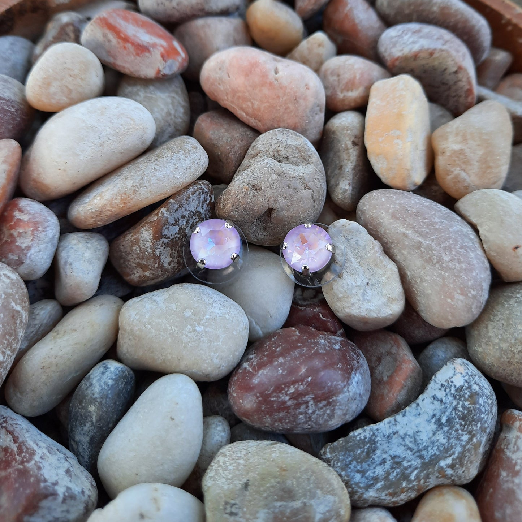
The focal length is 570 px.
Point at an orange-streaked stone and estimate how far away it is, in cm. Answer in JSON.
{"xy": [134, 44], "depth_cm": 10.9}
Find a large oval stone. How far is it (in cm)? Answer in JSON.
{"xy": [419, 441], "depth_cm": 9.0}
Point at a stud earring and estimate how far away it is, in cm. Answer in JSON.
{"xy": [215, 251], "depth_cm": 10.1}
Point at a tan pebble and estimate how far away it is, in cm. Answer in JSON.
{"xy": [398, 132], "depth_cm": 10.7}
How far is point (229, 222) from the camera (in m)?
0.103
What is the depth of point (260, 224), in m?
0.105
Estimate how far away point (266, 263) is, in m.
0.107
